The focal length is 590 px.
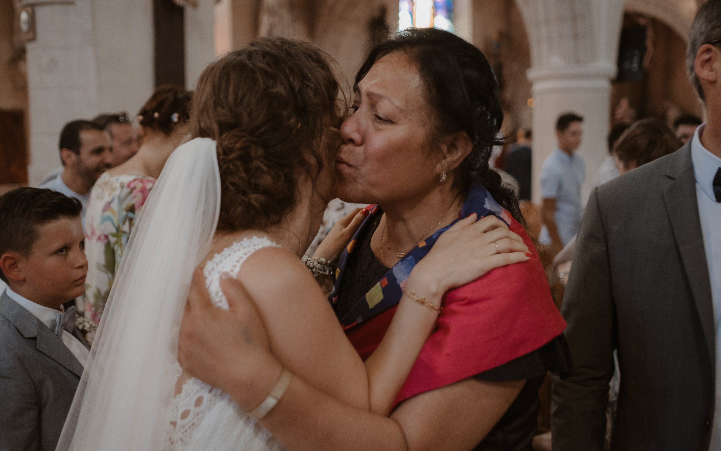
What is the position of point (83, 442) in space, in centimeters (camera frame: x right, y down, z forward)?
(-62, 48, 133)

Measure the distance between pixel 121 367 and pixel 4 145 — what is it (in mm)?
9160

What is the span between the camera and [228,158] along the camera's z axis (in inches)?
48.6

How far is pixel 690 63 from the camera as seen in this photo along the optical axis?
166 centimetres

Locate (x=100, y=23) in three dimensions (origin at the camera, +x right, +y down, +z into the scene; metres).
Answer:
(-2.00, -1.55, 4.57)

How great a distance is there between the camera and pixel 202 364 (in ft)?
3.72

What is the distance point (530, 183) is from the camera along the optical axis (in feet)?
26.4

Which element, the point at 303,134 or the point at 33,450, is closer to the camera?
the point at 303,134

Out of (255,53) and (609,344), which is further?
(609,344)

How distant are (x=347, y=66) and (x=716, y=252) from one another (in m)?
13.6

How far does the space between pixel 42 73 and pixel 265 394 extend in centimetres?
454

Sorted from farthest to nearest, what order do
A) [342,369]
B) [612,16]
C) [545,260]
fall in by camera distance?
[612,16], [545,260], [342,369]

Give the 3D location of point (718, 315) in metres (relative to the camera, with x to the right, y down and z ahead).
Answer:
(0.89, 0.22, 1.48)

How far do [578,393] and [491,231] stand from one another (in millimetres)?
642

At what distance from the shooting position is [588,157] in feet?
24.7

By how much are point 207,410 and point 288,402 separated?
22cm

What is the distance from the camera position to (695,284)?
58.0 inches

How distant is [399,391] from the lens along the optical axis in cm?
126

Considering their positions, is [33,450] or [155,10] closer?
[33,450]

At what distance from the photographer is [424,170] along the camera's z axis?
151 cm

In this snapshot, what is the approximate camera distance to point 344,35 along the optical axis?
45.4 feet

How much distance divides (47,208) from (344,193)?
3.53 feet

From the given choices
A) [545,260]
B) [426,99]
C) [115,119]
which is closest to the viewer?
[426,99]
